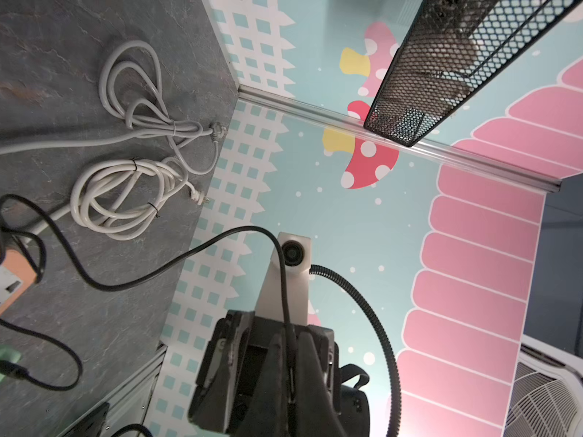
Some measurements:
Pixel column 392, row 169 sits 72.8 cm from the camera.
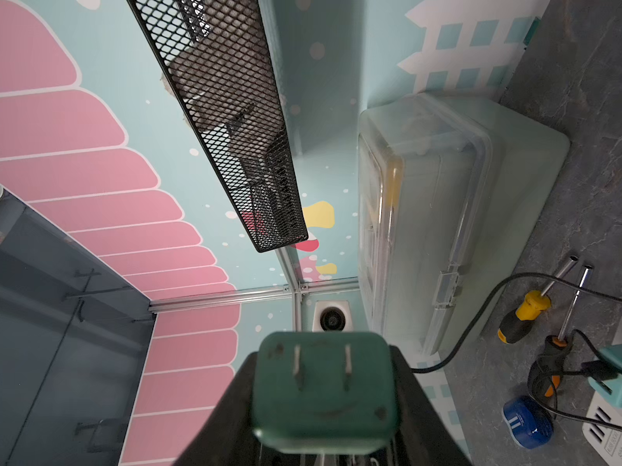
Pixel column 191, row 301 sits 98.6 cm from the camera.
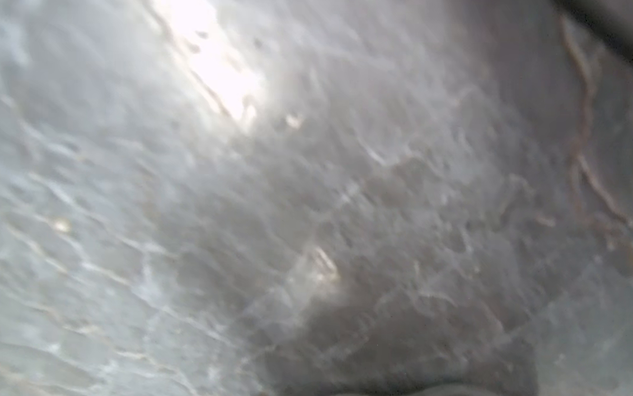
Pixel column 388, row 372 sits 8.0 cm from the camera.
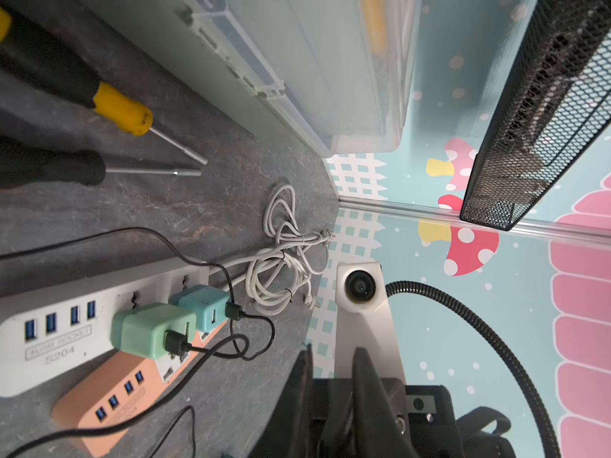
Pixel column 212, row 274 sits 35.3 cm from the camera.
